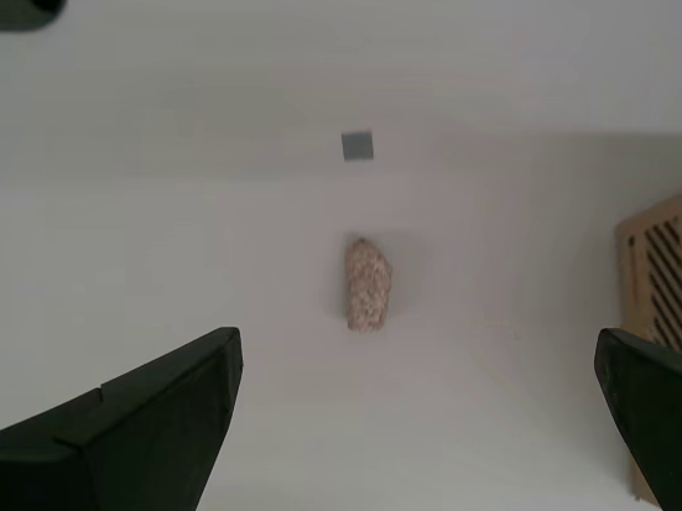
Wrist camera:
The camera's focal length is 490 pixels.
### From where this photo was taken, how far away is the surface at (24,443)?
6.0 cm

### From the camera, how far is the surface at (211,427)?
9.2 cm

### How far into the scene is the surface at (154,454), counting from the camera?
7.4 cm

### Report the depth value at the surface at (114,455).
6.5 cm

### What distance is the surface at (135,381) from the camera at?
7.9 cm

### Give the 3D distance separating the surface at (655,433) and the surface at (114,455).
8.8 cm

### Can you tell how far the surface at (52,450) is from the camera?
5.8 cm

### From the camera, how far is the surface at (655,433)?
8.2 cm

